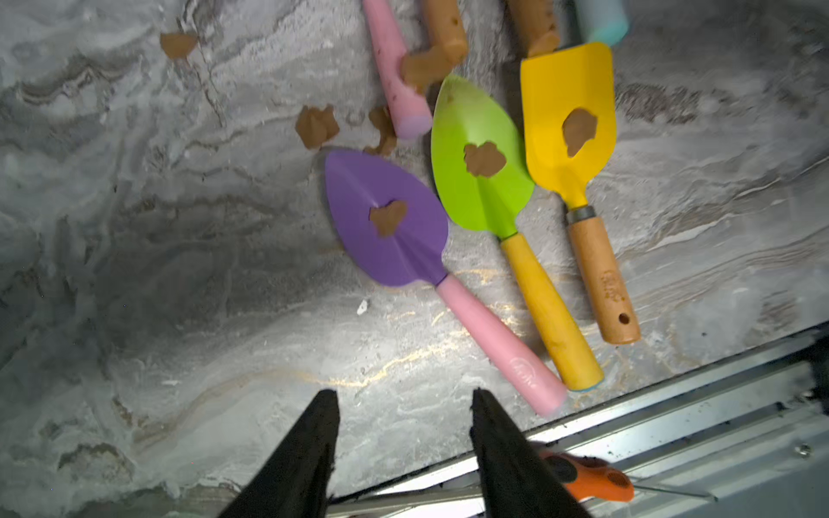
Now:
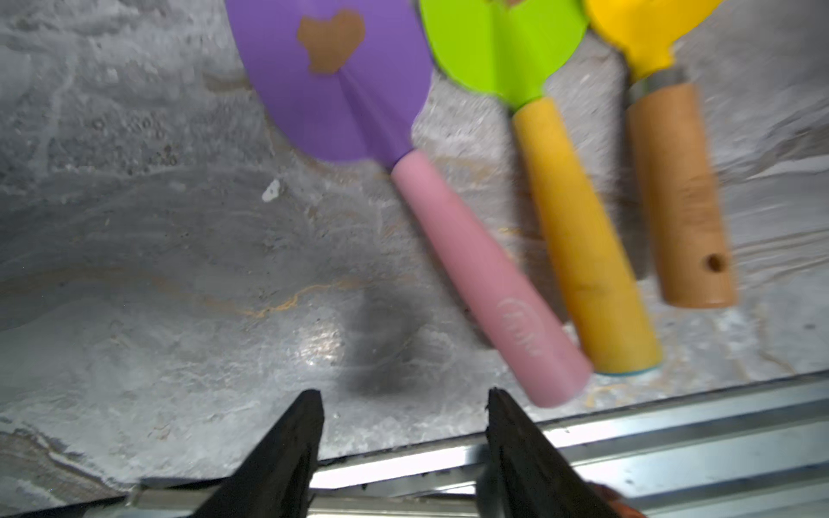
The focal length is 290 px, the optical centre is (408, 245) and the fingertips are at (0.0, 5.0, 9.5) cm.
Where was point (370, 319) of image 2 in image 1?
[432, 375]
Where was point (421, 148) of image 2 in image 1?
[449, 268]
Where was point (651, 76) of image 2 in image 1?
[576, 211]
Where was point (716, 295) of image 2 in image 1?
[628, 336]
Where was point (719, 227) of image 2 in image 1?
[624, 297]
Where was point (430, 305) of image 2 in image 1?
[468, 361]
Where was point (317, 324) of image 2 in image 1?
[400, 384]
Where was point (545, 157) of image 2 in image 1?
[522, 270]
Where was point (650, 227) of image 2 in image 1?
[589, 296]
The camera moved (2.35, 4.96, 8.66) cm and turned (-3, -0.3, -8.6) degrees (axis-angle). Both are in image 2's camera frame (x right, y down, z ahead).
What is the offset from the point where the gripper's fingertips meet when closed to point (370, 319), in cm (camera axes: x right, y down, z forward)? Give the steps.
In image 1: (432, 375)
Lens distortion: small
Corrected for the turn = (432, 375) rotated by (3, 0.3, 8.6) degrees = (415, 359)
Disparity in x = 415 - 370 = 45 px
Pixels from centre = 415 - 408 = 7 px
Depth = (focal length × move right - pixels from centre × move ahead) / disparity = (290 × 2.35 - 7 × 8.66) / 45 = (681.5 - 60.62) / 45 = 620.88 / 45 = 13.8 cm
Right of the camera ≈ -1.8 cm
Down from the camera ≈ 3.3 cm
Offset = (right, down, depth) - fingertips = (-1.8, 3.3, 13.8) - (0.0, 5.0, 9.5) = (-1.8, -1.7, 4.3) cm
Is that point where the fingertips would close? no
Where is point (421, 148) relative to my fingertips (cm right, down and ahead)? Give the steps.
In image 1: (449, 268)
Lens distortion: small, but non-square pixels can throw off triangulation
Depth ≈ 13.2 cm
Right of the camera ≈ 0.6 cm
Down from the camera ≈ -4.1 cm
Offset = (right, down, depth) - fingertips = (0.6, -4.1, 13.2) - (0.0, 5.0, 9.5) = (0.6, -9.1, 3.7) cm
Is that point where the fingertips would close? no
